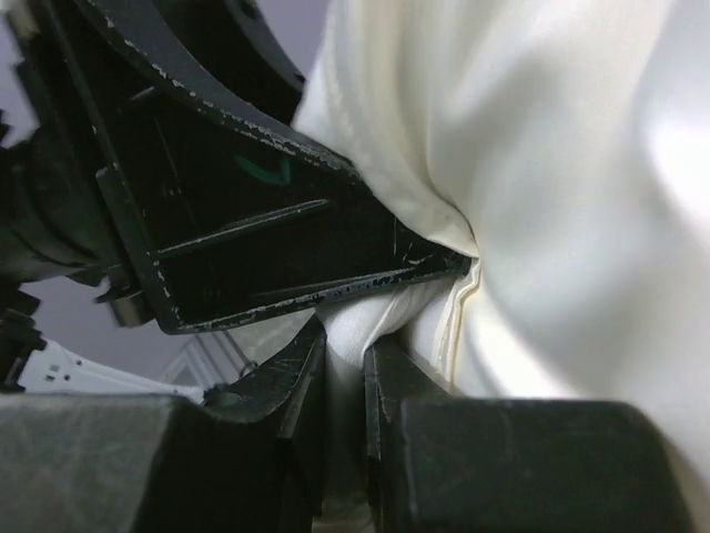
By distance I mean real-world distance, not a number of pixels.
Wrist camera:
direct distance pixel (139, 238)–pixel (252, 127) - 5 cm
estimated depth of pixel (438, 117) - 10 cm
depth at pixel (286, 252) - 12 cm
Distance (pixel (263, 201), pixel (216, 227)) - 2 cm
